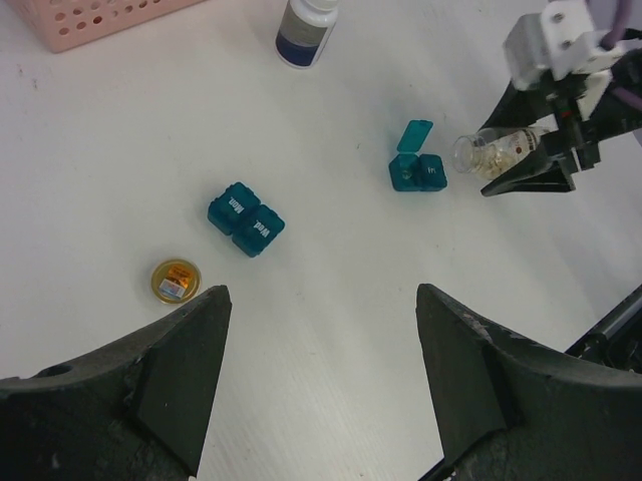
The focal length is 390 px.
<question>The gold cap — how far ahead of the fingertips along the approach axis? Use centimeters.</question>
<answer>8.8 cm.</answer>
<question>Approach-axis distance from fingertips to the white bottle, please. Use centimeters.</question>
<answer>31.8 cm.</answer>
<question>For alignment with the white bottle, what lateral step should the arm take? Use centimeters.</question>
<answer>1.5 cm left.</answer>
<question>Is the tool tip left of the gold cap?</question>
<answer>No.</answer>
